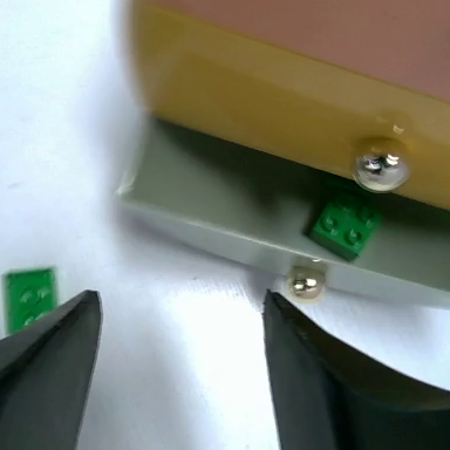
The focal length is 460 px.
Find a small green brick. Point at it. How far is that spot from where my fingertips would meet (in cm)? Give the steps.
Where the fingertips would meet: at (181, 303), depth ≈ 14.9 cm
Small green brick: at (32, 288), depth ≈ 29.5 cm
Forward = object depth - fingertip depth = 29.5 - 14.9 = 14.6 cm
Right of the fingertips ≈ -10.2 cm
Down from the fingertips ≈ 0.7 cm
Distance = √(forward² + right² + down²) = √(14.6² + (-10.2)² + 0.7²) = 17.8 cm
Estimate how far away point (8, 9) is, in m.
0.330
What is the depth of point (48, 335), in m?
0.103
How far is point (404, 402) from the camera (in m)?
0.065
